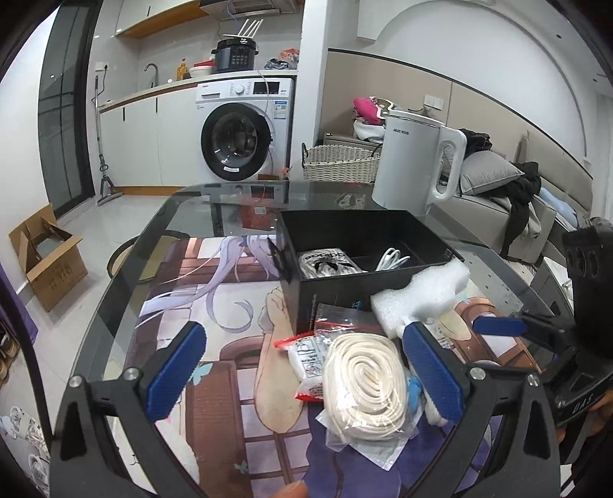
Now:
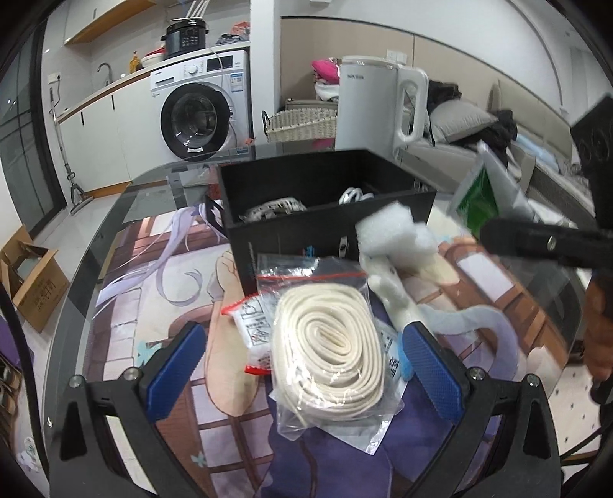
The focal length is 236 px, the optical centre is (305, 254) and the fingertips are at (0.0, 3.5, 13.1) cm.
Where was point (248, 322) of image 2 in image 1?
[303, 357]
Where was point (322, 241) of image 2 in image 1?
[368, 298]
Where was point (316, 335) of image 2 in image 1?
[361, 373]
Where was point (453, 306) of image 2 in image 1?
[463, 359]
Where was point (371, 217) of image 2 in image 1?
[408, 281]
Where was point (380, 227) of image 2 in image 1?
[417, 293]
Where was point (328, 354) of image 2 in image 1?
[368, 389]
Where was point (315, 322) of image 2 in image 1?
[361, 364]
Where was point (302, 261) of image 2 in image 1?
[351, 313]
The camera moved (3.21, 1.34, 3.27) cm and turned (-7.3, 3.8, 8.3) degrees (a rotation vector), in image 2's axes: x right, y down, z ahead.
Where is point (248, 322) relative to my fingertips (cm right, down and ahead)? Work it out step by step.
Same point in image 1: (303, 357)
Lens distortion: small
Corrected for the turn = (303, 357) rotated by (7.3, -3.8, -8.3) degrees = (300, 323)
Disparity in x = 300 - 248 = 52 px
Pixels from centre = 300 - 305 = -5 px
Depth = (focal length * move right - pixels from centre * move ahead) / disparity = (236 * 3.21 - (-5) * 3.27) / 52 = (757.56 - (-16.35)) / 52 = 773.91 / 52 = 14.9 cm
Right of the camera ≈ -3.8 cm
Down from the camera ≈ 4.5 cm
From the fingertips = (right, down, depth) - fingertips = (-3.8, 4.5, 14.9) - (0.0, 3.5, 13.1) = (-3.8, 1.0, 1.8) cm
Between the fingers? no
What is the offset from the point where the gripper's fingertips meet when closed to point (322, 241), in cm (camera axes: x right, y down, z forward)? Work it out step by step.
Same point in image 1: (368, 298)
Lens distortion: too large to triangulate
Estimated depth ≈ 16.5 cm
Right of the camera = (x - centre x) * depth / focal length = (322 - 305) * 16.5 / 236 = 1.2 cm
Down from the camera = (y - centre y) * depth / focal length = (241 - 254) * 16.5 / 236 = -0.9 cm
From the fingertips = (right, down, depth) - fingertips = (1.2, -0.9, 16.5) - (0.0, 3.5, 13.1) = (1.2, -4.4, 3.4) cm
Between the fingers? no
